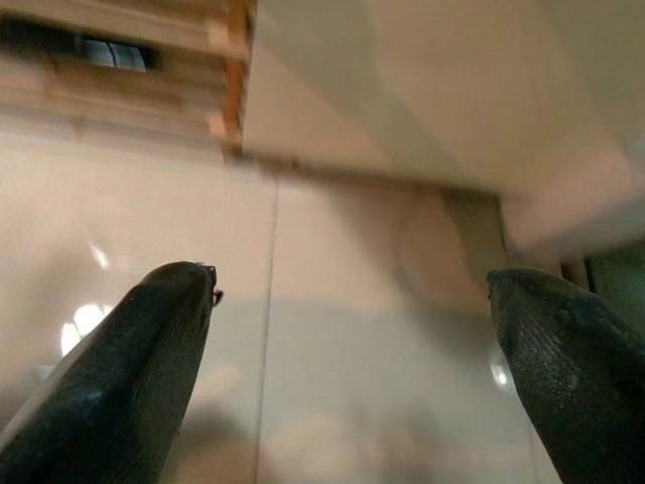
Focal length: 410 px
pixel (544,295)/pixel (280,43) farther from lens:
pixel (280,43)
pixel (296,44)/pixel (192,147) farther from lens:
pixel (192,147)
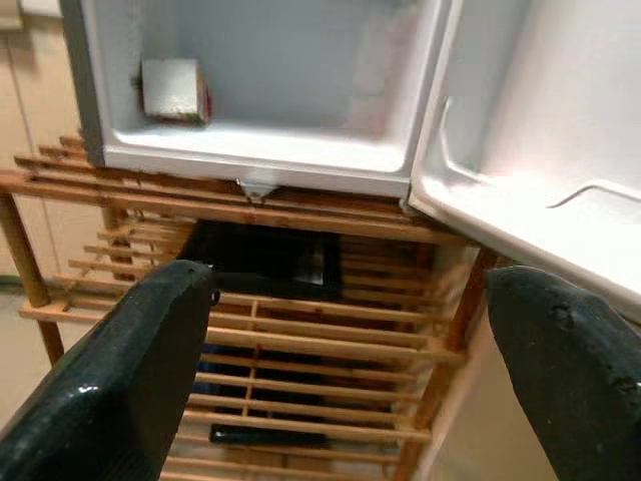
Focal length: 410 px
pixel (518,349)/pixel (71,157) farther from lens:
pixel (71,157)
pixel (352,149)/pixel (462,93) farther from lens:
pixel (352,149)
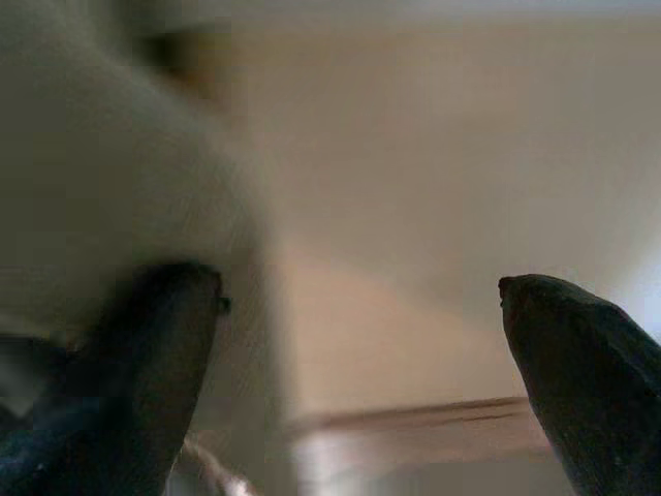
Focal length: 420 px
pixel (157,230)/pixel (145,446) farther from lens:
pixel (157,230)
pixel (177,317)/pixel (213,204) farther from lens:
pixel (213,204)
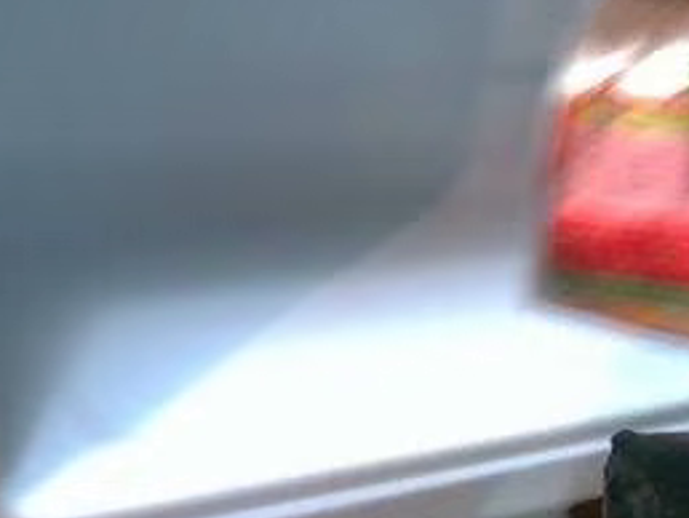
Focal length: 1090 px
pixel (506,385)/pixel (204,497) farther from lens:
pixel (506,385)
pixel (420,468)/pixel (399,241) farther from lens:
pixel (399,241)
